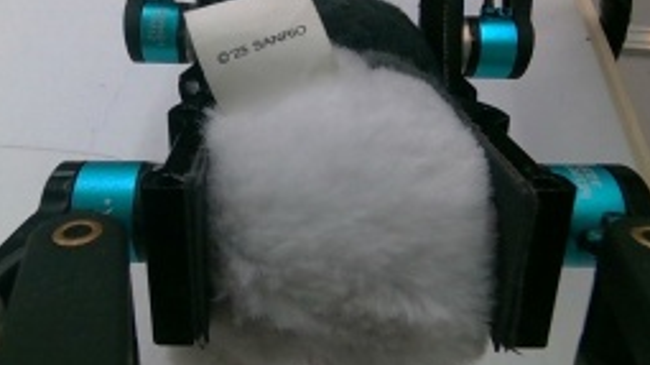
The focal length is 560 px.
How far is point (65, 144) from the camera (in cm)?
32.7
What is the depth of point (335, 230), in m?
0.078
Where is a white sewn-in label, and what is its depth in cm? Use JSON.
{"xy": [261, 42], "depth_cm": 9.0}
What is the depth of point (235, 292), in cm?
8.0
